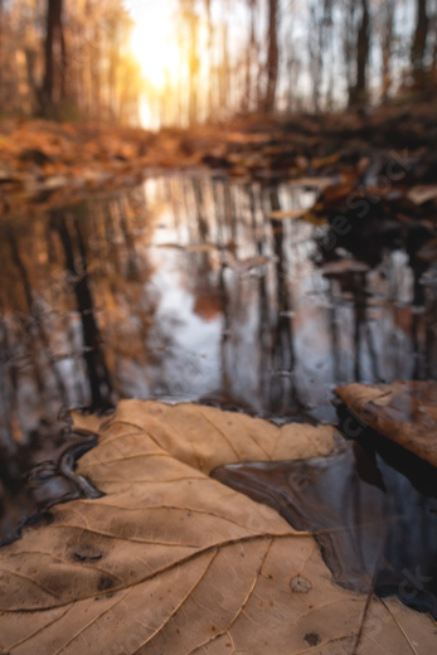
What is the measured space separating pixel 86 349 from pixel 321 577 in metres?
0.80

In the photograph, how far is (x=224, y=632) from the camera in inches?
22.9

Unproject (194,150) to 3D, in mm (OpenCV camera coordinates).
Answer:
(-359, -2615, 7670)

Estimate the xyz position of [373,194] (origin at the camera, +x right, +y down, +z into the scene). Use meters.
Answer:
(0.74, -0.65, 2.56)

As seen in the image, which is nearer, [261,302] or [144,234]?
[261,302]

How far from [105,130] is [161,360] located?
10055 mm

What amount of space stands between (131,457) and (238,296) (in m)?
0.86

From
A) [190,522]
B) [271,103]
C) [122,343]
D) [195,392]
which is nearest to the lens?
[190,522]

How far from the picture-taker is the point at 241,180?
5095mm

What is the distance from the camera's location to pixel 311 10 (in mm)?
31027

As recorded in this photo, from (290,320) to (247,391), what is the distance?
1.32 ft

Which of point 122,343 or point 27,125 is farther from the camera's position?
point 27,125

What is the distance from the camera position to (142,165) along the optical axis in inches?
264

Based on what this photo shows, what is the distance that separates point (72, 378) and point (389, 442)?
2.07 ft

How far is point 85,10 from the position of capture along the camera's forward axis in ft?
83.8

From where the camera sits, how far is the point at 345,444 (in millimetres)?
875

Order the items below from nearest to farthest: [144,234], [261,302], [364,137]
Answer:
[261,302], [144,234], [364,137]

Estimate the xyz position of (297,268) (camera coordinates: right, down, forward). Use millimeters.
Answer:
(277, -217, 1919)

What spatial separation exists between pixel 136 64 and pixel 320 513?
51784mm

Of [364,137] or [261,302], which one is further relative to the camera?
[364,137]

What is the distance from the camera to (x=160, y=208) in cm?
351

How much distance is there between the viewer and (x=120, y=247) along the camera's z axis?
2.36 metres

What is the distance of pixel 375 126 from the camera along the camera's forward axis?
5513 mm
